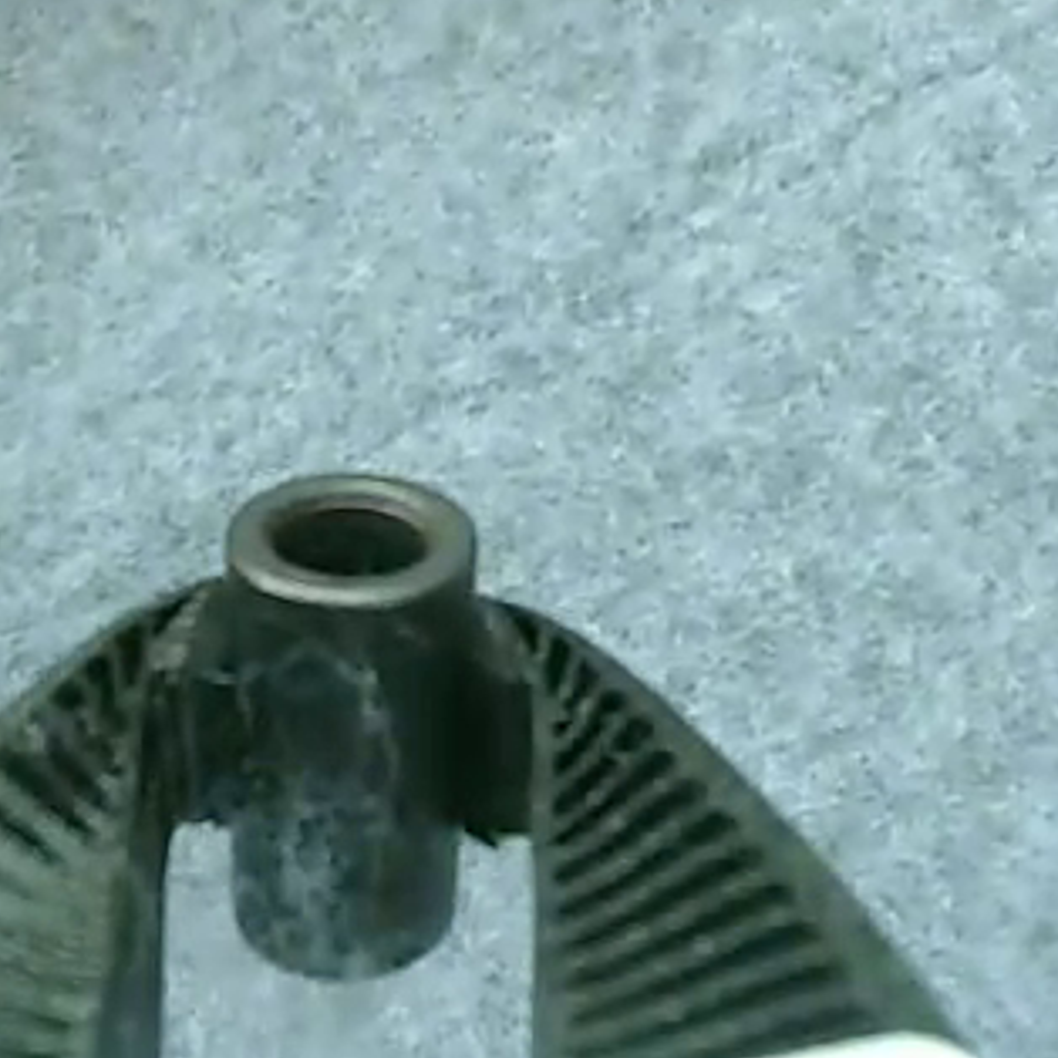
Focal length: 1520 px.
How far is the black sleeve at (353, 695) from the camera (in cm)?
12.1
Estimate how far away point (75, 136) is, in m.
0.236
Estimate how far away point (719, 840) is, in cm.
9.5
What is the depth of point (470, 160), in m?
0.224
